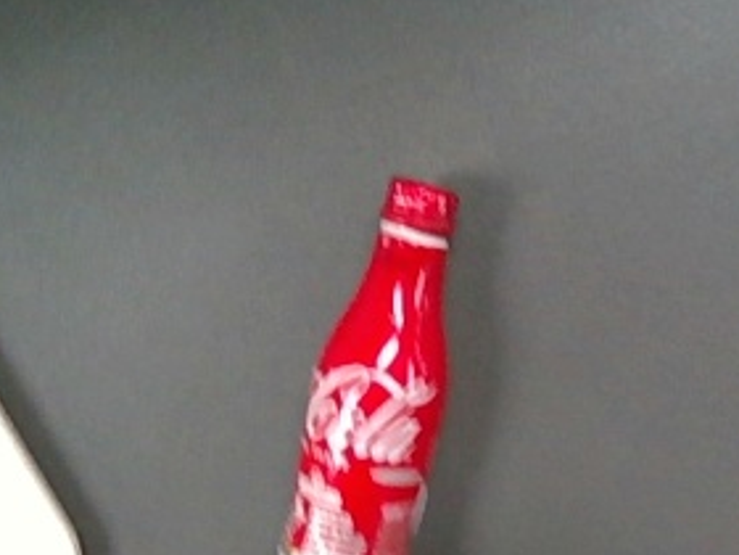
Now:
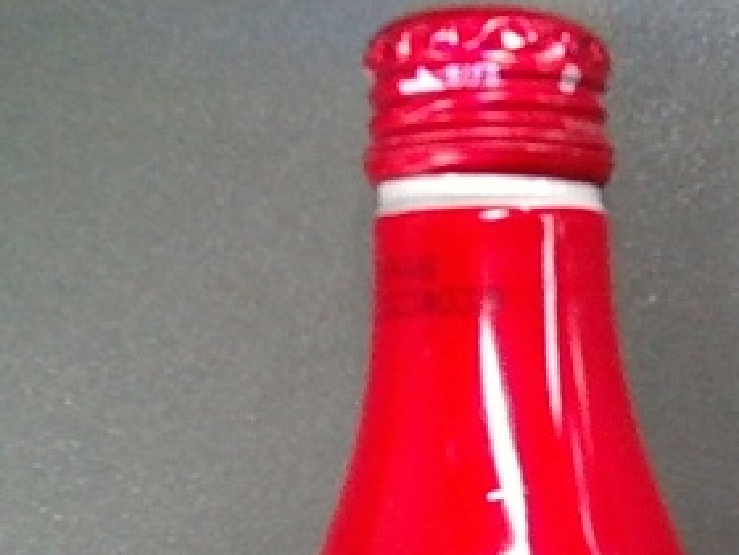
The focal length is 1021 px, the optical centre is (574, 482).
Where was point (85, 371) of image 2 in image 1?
[263, 239]
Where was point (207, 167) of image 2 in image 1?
[325, 181]
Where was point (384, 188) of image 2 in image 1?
[383, 223]
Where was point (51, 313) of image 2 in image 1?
[256, 215]
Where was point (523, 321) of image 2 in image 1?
[412, 275]
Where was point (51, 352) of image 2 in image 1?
[252, 229]
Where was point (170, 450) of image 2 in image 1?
[286, 276]
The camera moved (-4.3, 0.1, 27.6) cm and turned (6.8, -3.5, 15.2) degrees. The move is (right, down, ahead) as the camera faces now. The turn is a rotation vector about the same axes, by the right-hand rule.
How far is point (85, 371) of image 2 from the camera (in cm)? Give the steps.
In image 1: (263, 239)
Lens distortion: small
Corrected for the turn = (263, 239) rotated by (-6.8, 3.5, -15.2) degrees = (299, 444)
Parallax in x = 299 - 85 = 214 px
Pixels from centre = 299 - 574 = -275 px
Depth = (focal length * move right - pixels from centre * move ahead) / parallax = (1021 * (-4.3) - (-275) * 27.6) / 214 = (-4390.3 - (-7590)) / 214 = 3199.7 / 214 = 15.0 cm
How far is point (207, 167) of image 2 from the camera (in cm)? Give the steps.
In image 1: (325, 181)
Lens distortion: small
Corrected for the turn = (325, 181) rotated by (-6.8, 3.5, -15.2) degrees = (343, 375)
Parallax in y = 375 - 167 = 208 px
Pixels from centre = 375 - 482 = -107 px
Depth = (focal length * move down - pixels from centre * move ahead) / parallax = (1021 * 0.1 - (-107) * 27.6) / 208 = (102.1 - (-2953.2)) / 208 = 3055.3 / 208 = 14.7 cm
